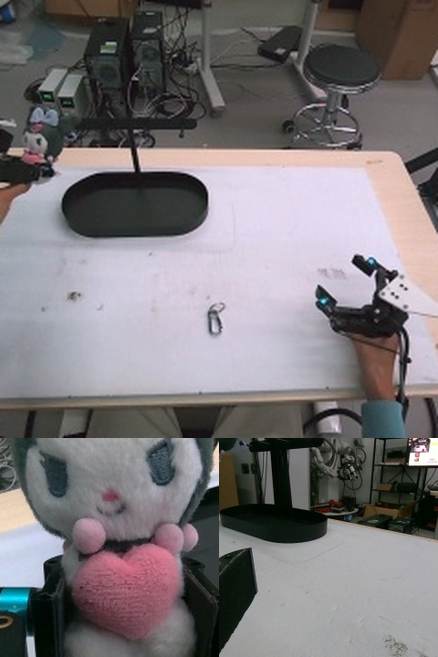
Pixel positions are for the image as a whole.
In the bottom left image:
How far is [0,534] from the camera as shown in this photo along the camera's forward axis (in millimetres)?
316

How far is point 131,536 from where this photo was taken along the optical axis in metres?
0.070

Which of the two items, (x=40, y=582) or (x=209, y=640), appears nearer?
(x=209, y=640)

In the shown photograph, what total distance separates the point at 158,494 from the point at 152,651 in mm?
45

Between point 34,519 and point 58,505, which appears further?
point 34,519

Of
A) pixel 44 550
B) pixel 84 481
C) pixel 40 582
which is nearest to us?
pixel 84 481

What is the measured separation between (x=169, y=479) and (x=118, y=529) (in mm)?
17

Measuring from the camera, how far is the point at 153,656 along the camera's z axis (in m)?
0.078

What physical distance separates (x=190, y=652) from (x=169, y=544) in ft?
0.113

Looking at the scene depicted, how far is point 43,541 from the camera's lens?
1.029ft

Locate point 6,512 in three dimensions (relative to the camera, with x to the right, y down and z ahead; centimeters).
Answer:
(-13.9, -4.8, 36.0)

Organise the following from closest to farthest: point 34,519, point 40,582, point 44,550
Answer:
point 40,582 → point 44,550 → point 34,519

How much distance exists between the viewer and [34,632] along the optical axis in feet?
0.245

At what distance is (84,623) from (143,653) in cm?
2.0

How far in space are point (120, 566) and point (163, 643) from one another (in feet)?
0.097

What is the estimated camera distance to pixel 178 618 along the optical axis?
0.082 m

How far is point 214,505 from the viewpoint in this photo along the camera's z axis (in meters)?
0.352

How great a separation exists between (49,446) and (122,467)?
0.017 m

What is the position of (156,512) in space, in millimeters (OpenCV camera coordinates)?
(11, -9, 67)

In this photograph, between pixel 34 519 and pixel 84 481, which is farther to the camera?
pixel 34 519

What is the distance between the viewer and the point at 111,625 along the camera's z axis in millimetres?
73

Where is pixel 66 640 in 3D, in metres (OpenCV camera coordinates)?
(-0.013, 0.028, 0.080)

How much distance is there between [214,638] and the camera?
0.239 ft
